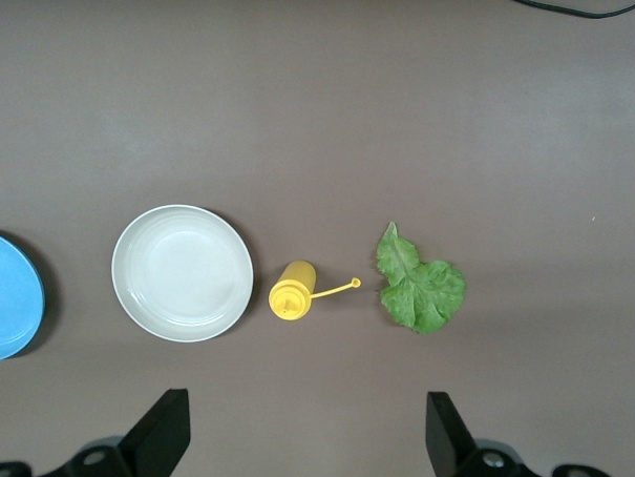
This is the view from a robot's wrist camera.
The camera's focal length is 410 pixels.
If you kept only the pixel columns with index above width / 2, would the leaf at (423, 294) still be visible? Yes.
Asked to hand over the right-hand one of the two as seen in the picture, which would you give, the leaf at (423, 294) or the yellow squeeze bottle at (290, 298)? The leaf.
